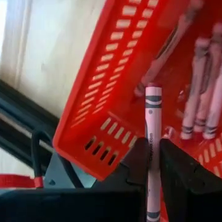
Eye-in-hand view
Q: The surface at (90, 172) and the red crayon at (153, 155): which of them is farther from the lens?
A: surface at (90, 172)
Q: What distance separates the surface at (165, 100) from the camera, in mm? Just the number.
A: 155
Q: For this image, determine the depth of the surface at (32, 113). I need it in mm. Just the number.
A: 210
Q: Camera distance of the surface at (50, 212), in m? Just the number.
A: 0.037
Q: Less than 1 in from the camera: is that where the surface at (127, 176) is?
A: Nope.
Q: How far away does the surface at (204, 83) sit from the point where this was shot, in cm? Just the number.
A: 13.3
